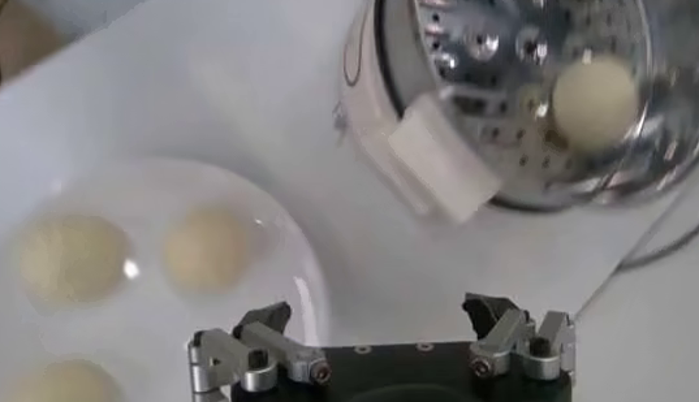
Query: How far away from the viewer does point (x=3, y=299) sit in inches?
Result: 15.1 in
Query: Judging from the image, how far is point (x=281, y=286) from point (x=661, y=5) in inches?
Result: 18.1 in
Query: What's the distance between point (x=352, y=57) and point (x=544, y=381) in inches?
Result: 14.2 in
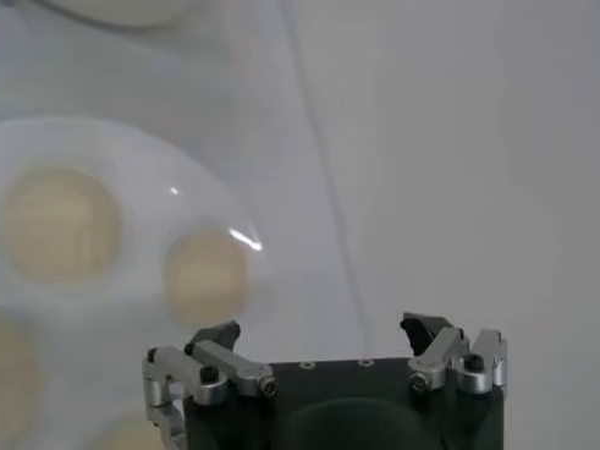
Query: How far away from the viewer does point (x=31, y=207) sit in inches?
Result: 11.3 in
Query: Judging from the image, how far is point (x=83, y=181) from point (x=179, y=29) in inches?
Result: 9.7 in
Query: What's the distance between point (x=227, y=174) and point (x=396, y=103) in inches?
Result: 9.0 in
